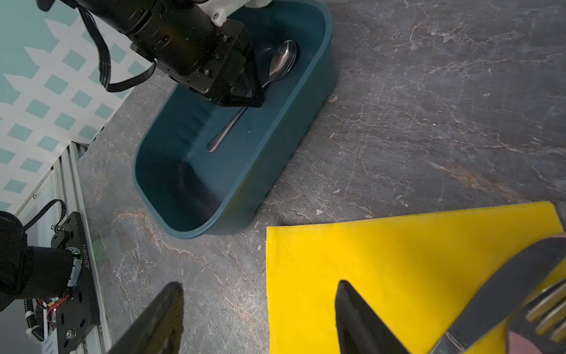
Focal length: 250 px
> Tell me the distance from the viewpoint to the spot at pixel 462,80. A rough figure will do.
Looks like 9 inches.
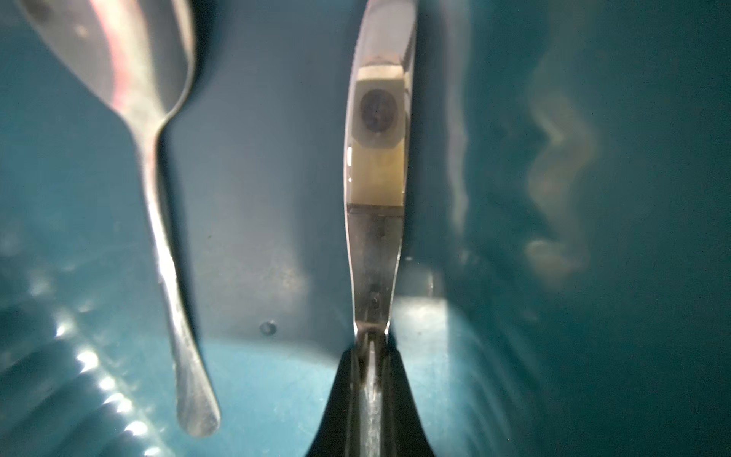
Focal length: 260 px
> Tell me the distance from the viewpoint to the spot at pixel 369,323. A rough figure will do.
Looks like 3 inches.
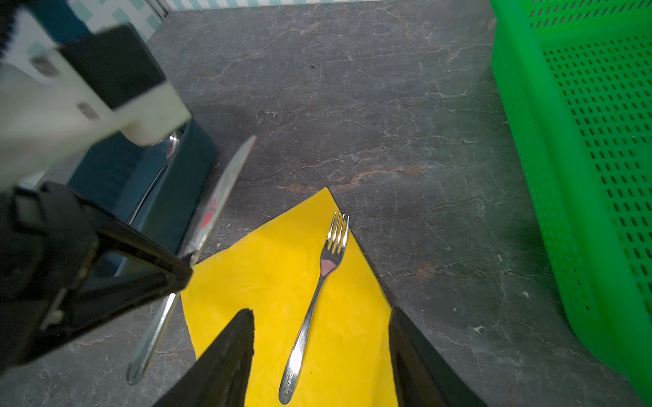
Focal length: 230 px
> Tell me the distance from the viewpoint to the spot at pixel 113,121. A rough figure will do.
Looks like 4 inches.
